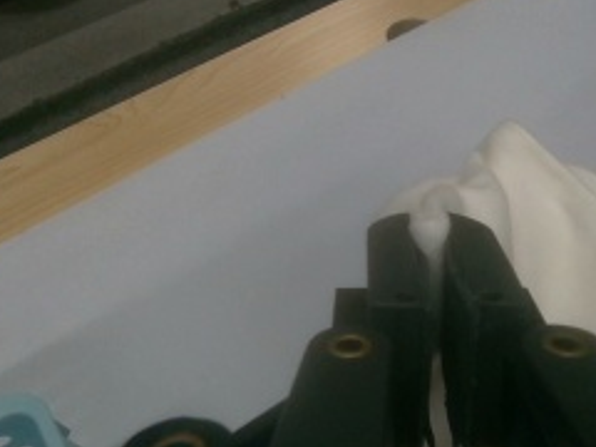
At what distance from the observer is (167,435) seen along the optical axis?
6.2cm

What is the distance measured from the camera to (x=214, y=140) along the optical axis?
0.40m

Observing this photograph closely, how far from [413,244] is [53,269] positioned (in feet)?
1.00

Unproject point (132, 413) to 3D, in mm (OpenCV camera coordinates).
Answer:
(-86, 100, 296)

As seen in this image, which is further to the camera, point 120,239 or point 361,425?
point 120,239

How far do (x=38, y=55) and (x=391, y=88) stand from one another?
4.258 ft

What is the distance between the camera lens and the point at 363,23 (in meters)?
0.49

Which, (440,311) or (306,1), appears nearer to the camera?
(440,311)

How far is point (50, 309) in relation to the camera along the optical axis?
0.34 m

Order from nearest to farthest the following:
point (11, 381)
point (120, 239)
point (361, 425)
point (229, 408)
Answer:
point (361, 425) → point (229, 408) → point (11, 381) → point (120, 239)

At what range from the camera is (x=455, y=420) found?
84 mm

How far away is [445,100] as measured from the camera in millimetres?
398

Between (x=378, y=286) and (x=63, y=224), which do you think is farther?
(x=63, y=224)

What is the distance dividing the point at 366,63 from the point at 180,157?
0.536 feet

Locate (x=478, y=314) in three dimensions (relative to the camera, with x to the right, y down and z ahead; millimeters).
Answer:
(26, 13, 75)

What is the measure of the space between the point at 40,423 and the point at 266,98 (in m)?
0.30

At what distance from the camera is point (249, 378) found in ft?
0.98

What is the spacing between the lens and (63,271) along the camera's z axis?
35.1cm

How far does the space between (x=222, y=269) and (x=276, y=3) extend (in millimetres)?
1310

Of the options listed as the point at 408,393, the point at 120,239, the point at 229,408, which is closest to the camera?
the point at 408,393

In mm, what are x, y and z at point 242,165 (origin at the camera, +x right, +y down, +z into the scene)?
(-37, -40, 383)

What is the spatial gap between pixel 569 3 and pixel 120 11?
1.34 metres

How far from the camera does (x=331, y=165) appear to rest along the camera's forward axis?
1.231 ft
